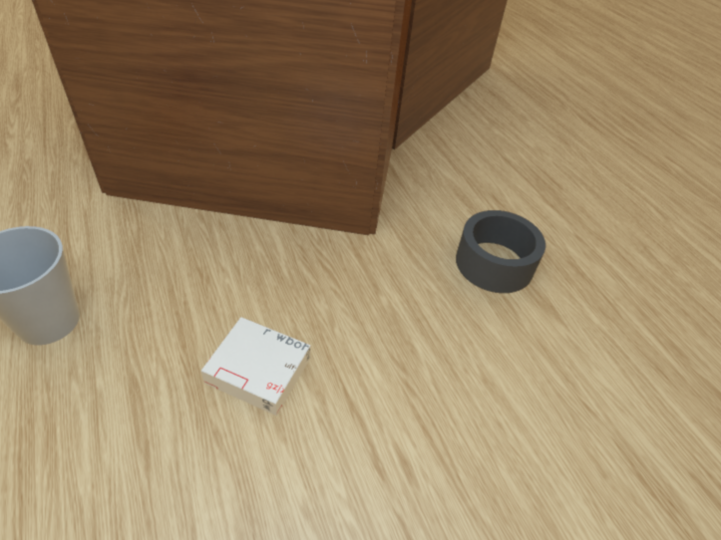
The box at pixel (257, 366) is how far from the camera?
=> Looks like 51.5 cm.
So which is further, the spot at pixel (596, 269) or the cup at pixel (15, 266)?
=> It's the spot at pixel (596, 269).
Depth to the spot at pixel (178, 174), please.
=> Depth: 66.3 cm.
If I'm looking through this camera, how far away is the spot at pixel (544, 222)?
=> Roughly 73.4 cm from the viewpoint.
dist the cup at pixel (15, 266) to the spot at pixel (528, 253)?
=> 58.4 cm or so.
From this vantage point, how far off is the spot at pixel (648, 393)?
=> Somewhere near 55.7 cm.
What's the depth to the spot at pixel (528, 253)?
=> Roughly 66.0 cm.
